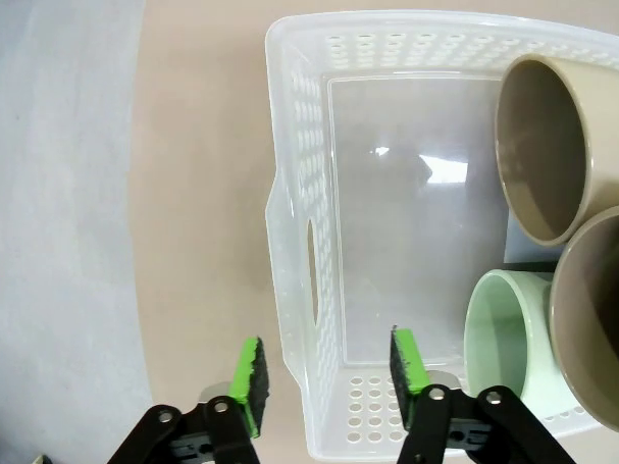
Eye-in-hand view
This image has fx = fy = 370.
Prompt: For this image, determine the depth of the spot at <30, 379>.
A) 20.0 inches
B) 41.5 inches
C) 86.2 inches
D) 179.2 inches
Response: B

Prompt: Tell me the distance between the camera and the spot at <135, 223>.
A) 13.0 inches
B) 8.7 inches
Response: B

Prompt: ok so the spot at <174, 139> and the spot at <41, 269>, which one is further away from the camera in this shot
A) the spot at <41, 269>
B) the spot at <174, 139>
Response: A

